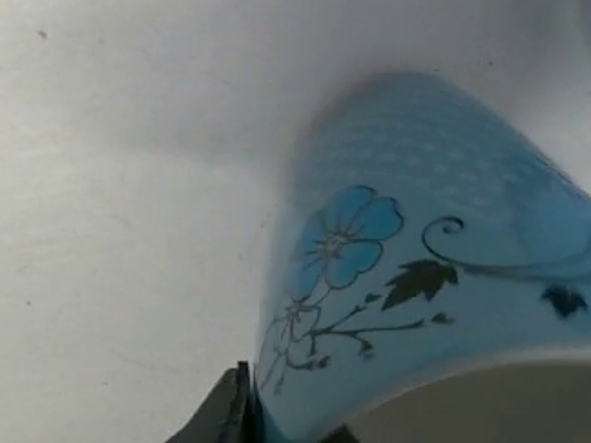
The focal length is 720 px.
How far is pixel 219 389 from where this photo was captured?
130mm

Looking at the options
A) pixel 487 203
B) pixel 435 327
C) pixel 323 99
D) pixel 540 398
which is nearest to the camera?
pixel 435 327

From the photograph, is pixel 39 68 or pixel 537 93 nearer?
pixel 39 68

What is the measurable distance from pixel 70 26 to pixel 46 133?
27mm

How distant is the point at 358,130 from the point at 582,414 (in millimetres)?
79

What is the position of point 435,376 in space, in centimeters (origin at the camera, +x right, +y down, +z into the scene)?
(1.9, 2.1, 9.3)

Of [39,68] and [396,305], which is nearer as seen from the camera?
[396,305]

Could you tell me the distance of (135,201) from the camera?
0.623 feet

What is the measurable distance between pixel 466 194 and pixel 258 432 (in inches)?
2.14

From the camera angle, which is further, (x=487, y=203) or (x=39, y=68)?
(x=39, y=68)

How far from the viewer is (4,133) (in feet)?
0.561

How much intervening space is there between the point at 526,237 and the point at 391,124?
59 mm

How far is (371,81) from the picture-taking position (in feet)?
0.615

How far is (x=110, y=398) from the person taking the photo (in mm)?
229

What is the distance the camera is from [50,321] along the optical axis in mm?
205

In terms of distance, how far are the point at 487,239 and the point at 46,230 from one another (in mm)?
122

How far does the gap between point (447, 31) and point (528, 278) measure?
100 millimetres

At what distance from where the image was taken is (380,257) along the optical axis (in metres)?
0.116

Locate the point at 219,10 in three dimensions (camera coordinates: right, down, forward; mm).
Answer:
(-17, -47, 168)

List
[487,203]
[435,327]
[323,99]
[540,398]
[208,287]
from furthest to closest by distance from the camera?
[208,287]
[323,99]
[540,398]
[487,203]
[435,327]

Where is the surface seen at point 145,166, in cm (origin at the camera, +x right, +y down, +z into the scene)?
(-3.8, -1.4, 18.5)

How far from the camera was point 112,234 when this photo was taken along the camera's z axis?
0.194 metres

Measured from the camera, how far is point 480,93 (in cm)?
19.8
